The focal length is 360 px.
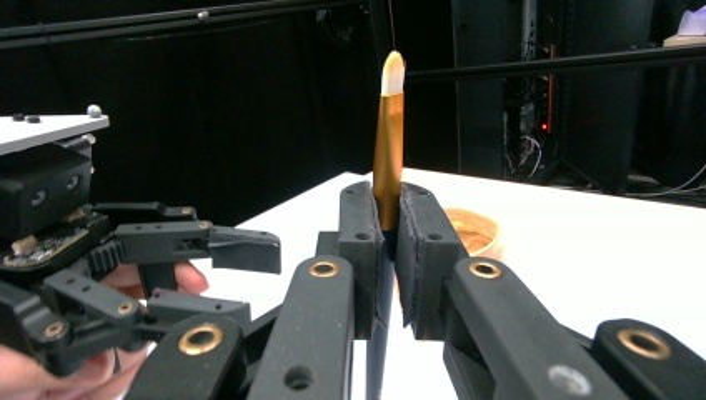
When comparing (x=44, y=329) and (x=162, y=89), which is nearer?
(x=44, y=329)

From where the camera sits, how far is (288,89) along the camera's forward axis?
1.402m

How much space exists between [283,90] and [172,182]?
1.740 ft

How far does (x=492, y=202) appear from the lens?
445 mm

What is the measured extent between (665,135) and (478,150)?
0.779 meters

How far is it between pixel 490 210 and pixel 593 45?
1.444m

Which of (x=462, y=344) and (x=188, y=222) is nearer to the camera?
(x=462, y=344)

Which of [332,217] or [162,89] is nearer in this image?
[332,217]

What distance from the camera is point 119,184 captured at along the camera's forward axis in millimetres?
1074

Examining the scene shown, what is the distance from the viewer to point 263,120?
1.356m

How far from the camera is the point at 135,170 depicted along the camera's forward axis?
3.601ft

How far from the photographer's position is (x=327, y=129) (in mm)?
1559

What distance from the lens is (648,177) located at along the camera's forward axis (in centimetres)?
167.2

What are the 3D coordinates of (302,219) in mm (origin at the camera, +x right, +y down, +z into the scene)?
(-70, 27, 510)

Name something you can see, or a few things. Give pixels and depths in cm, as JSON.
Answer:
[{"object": "thin brush", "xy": [387, 140], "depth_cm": 10.0}]

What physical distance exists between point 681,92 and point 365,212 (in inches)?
74.78

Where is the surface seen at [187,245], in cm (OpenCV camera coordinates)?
(-9.1, 2.5, 19.9)

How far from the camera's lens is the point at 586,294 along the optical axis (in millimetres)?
279
